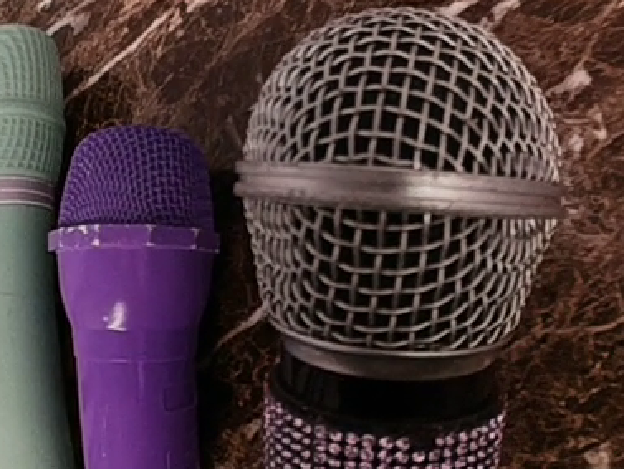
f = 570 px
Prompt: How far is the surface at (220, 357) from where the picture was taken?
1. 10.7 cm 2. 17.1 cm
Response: 2

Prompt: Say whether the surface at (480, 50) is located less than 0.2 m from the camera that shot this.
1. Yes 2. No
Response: 1

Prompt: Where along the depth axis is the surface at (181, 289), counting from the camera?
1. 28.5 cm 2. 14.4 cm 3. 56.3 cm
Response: 2

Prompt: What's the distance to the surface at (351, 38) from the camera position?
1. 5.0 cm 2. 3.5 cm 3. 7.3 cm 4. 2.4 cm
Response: 3

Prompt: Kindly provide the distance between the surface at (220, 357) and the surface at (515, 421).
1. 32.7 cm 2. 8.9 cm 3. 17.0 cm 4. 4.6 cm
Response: 2

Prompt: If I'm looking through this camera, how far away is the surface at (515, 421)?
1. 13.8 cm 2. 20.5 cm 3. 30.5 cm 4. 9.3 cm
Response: 1

